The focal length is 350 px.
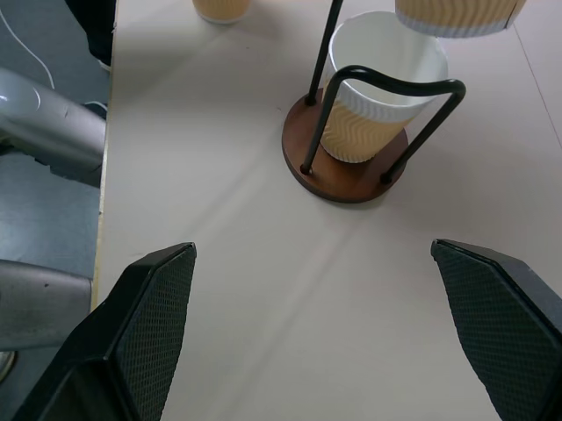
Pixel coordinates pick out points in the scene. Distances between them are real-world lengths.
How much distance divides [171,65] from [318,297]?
0.230 meters

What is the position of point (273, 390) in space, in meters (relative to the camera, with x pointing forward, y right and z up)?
(0.233, -0.002, -0.123)

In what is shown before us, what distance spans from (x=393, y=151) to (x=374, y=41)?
90 millimetres

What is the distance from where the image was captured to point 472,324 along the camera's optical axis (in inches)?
3.26

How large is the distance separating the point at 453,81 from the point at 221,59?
0.205m

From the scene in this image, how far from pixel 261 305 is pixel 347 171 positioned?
0.401ft

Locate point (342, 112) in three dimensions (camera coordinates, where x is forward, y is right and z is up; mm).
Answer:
(214, 40, 60)

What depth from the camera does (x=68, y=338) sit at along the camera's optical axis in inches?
2.38

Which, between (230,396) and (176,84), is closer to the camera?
(230,396)

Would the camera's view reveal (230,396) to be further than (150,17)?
No

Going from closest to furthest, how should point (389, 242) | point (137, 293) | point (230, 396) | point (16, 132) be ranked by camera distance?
point (137, 293)
point (230, 396)
point (389, 242)
point (16, 132)

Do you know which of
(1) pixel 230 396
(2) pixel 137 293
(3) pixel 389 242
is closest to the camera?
(2) pixel 137 293

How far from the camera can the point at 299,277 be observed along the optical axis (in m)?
0.254

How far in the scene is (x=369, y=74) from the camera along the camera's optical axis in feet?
0.548

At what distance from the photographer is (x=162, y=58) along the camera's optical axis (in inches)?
11.84

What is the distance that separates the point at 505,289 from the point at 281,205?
0.204 meters

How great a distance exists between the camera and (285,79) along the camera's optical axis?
1.009 feet

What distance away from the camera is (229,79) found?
0.988 feet

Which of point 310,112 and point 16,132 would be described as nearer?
point 310,112

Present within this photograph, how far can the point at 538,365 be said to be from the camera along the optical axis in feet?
0.202

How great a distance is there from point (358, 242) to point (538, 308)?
20.5 centimetres

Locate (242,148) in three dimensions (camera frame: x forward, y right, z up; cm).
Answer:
(28.1, -2.7, 4.9)

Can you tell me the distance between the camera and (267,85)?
11.94 inches
